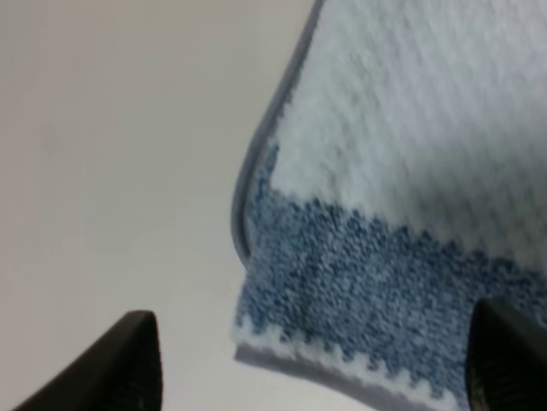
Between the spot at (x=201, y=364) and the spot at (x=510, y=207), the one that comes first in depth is the spot at (x=510, y=207).
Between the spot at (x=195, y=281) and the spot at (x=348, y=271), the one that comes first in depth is the spot at (x=348, y=271).
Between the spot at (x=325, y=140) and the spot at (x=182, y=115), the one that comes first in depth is the spot at (x=325, y=140).
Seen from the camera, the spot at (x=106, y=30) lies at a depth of 299 mm.
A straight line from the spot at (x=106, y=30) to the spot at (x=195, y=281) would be 133 mm long.
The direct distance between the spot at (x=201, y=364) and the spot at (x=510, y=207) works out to 147 mm.
